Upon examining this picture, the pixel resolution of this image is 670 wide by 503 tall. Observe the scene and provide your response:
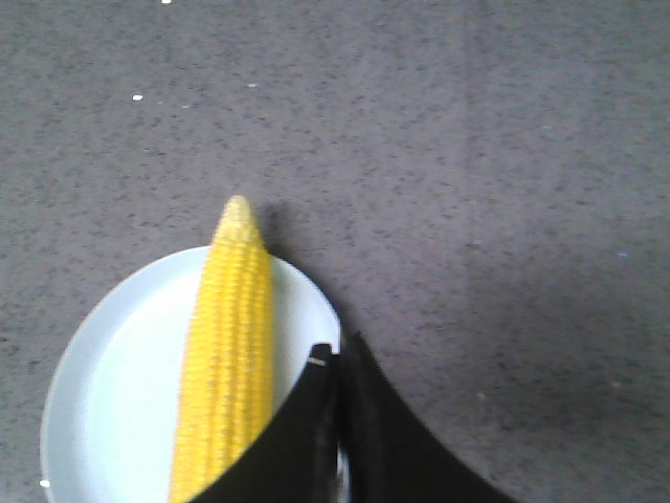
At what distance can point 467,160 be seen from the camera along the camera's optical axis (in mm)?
322

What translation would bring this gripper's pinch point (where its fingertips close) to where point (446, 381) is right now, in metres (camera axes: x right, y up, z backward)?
(0.059, -0.045, -0.162)

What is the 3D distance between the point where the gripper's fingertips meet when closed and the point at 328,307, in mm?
171

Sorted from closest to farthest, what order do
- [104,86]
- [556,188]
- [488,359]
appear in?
[488,359] < [556,188] < [104,86]

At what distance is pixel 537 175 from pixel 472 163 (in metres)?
0.04

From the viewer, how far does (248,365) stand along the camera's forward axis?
0.26 meters

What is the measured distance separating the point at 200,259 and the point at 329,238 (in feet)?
0.27

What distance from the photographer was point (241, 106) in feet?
1.24

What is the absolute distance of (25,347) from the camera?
1.141 feet

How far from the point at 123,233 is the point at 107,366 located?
9.2cm

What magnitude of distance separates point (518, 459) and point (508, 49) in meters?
0.25

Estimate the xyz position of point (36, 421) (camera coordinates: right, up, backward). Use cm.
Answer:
(-18.5, -11.4, -32.6)

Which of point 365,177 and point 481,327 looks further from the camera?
point 365,177

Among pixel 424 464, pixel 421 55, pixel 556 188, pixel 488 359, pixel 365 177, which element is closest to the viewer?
pixel 424 464

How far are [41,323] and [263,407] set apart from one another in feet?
0.61

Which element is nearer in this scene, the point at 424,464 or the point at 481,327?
the point at 424,464

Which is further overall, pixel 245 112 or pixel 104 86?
pixel 104 86

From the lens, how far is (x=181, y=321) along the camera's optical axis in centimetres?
32.5

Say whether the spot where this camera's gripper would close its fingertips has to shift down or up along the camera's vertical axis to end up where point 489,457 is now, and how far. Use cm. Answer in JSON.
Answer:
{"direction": "down", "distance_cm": 7.8}

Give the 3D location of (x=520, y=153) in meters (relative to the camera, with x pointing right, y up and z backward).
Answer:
(0.115, 0.052, -0.316)

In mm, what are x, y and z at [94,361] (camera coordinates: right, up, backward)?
(-148, -76, -324)

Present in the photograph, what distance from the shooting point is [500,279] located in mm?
291

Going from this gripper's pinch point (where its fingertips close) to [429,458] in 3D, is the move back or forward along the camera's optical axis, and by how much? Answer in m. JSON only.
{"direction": "back", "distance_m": 0.047}

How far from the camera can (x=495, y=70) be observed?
34.0 centimetres

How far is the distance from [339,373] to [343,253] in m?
0.22

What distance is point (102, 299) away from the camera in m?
0.35

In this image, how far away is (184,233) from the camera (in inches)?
13.84
